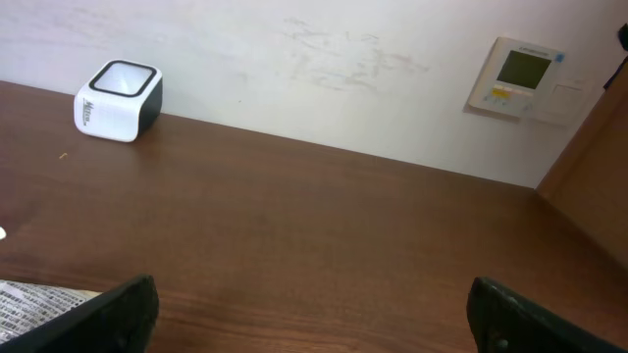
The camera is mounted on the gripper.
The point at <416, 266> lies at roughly 39 cm from the camera.
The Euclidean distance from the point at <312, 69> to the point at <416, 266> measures 38 cm.
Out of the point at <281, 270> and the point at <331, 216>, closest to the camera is the point at <281, 270>.
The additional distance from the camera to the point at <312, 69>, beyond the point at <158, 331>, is 33 cm.
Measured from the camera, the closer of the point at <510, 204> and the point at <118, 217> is the point at <118, 217>.
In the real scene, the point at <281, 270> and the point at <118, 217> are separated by 19 cm, point to point.
